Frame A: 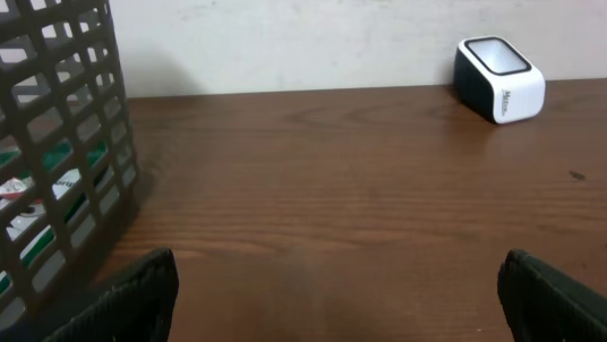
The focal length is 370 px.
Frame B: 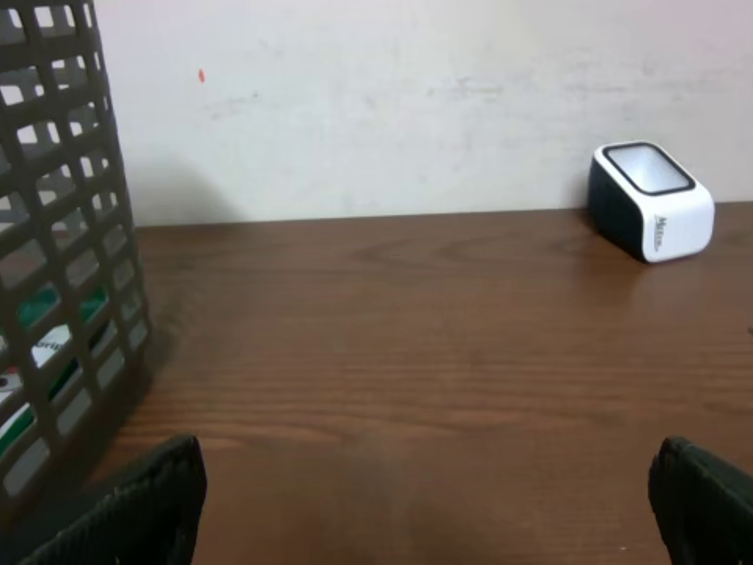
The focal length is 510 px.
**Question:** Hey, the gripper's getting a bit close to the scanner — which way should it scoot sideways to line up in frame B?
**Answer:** right

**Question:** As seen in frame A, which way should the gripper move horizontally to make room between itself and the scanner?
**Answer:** left

